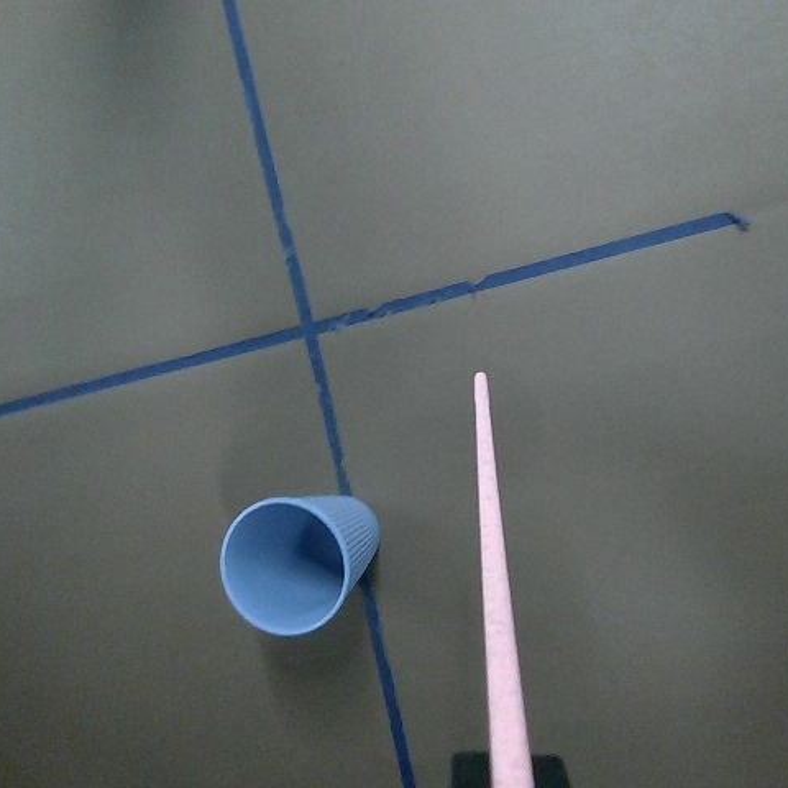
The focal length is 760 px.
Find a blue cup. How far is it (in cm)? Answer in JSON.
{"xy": [294, 557], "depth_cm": 55.1}
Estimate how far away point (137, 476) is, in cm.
60.0
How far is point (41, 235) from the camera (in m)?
0.617
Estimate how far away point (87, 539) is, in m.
0.609
